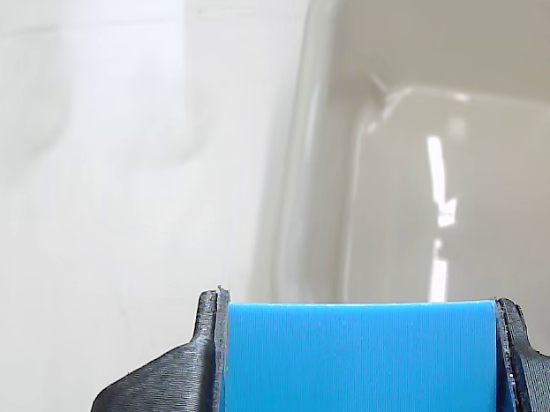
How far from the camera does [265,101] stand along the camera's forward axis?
13.33 inches

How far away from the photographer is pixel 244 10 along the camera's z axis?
360 mm

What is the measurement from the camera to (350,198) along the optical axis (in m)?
0.315

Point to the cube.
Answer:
(356, 360)

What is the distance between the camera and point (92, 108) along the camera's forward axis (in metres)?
0.346

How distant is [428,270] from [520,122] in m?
0.106

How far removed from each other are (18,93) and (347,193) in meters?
0.219

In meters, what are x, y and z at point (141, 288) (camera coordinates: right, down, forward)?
(-0.070, 0.043, 0.309)

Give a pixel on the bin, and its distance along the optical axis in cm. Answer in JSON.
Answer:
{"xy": [303, 172], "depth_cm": 31.6}

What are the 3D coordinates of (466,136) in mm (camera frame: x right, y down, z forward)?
(106, -39, 323)

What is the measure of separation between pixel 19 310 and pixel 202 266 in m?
0.111

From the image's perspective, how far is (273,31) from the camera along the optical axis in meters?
0.354

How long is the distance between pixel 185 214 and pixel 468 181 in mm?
152

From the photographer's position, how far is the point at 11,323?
308 mm

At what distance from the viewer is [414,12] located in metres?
0.312

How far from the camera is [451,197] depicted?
31.3 cm
